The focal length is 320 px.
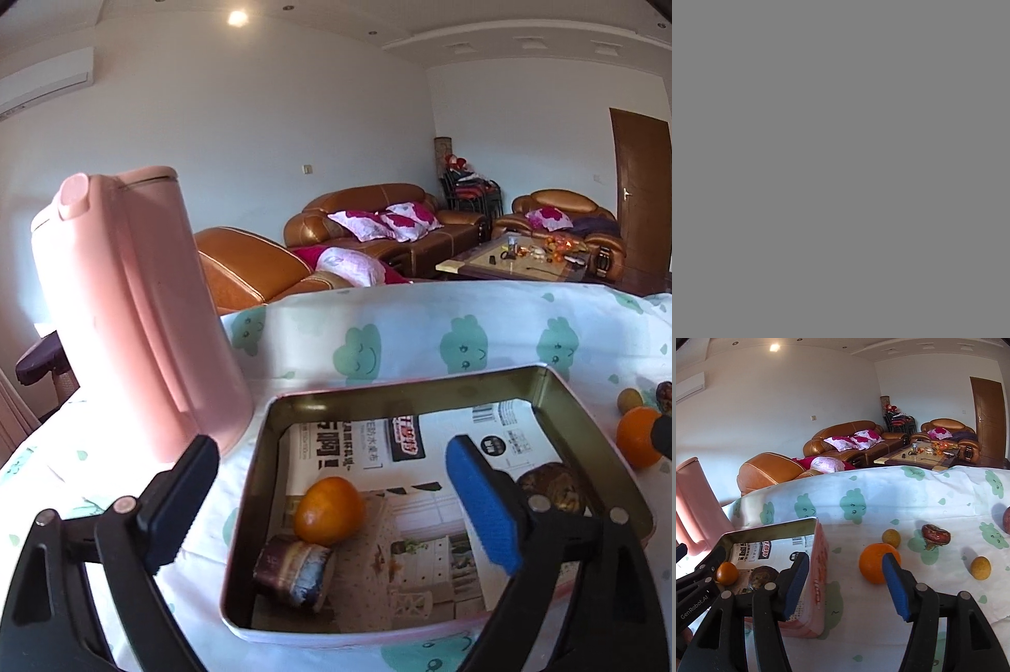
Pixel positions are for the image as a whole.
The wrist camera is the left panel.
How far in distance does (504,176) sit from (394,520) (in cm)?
457.3

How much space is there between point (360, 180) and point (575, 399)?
3306mm

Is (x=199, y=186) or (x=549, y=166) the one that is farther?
(x=549, y=166)

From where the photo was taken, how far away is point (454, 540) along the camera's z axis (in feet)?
0.45

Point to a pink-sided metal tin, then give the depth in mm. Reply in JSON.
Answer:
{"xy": [257, 481], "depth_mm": 155}

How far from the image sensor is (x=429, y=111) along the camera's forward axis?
359.1cm

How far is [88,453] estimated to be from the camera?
0.710ft

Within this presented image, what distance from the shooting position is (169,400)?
0.13 metres

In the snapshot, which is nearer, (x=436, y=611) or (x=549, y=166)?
(x=436, y=611)

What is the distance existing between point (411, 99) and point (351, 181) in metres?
1.86

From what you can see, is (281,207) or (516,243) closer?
(516,243)

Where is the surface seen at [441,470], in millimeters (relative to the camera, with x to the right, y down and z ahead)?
(68, 86, 183)

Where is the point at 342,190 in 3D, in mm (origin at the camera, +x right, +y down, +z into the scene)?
(62, -1327, 2681)

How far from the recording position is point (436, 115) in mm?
3636

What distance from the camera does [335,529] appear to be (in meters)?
0.14

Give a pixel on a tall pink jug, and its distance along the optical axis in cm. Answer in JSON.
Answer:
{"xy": [133, 316], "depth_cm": 11.7}

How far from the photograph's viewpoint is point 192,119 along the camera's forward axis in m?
1.75

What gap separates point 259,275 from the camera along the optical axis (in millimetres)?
1066

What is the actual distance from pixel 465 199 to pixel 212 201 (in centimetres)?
299.3
